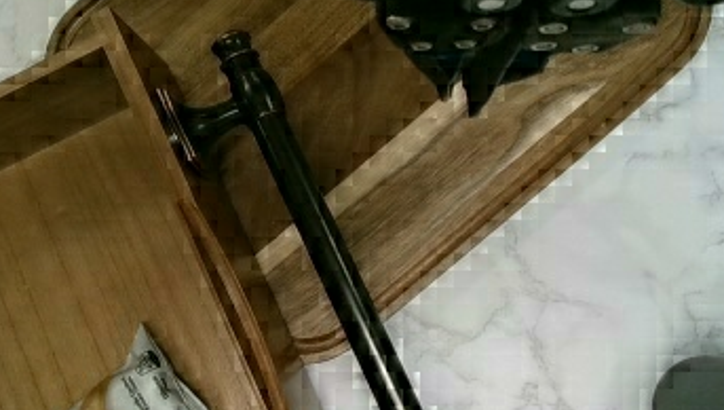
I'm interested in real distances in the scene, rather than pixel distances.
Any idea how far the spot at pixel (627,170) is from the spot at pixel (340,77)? 20.3 cm
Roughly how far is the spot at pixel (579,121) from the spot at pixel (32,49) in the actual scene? 39.3 cm
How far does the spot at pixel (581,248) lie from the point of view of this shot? 44.1 cm
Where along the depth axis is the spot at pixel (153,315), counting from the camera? 41.4 cm
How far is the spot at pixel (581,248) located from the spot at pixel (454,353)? 11.0 cm
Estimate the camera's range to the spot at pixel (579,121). 44.3 cm
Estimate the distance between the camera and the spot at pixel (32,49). 47.4 cm
